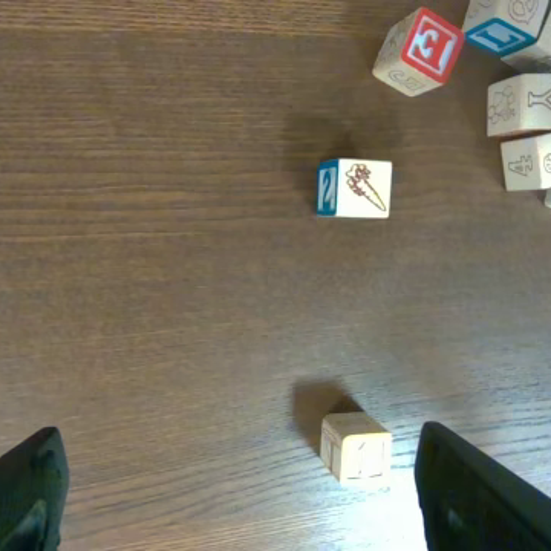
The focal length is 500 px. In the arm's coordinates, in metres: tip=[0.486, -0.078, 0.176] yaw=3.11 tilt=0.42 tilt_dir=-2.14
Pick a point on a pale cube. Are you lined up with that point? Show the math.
Pale cube: pixel (354, 178)
Spot straight below the gripper: (168, 306)
Gap right in the picture ≈ 0.093 m
Gap up in the picture ≈ 0.070 m
Picture right, in the arm's axes = (cos(yaw), sin(yaw)) = (cos(3.11), sin(3.11)) = (-1.000, 0.032)
Picture up, in the arm's axes = (-sin(yaw), cos(yaw)) = (-0.032, -1.000)
Move = gap right × picture right + gap up × picture up = 0.093 × (-1.000, 0.032) + 0.070 × (-0.032, -1.000) = (-0.095, -0.067) m
New position = tip + move = (0.486, -0.078) + (-0.095, -0.067) = (0.391, -0.145) m
Length of the move = √((-0.095)² + (-0.067)²) = 0.116 m
Lined up (within 0.02 m)? 0.116 ≥ 0.02, so no
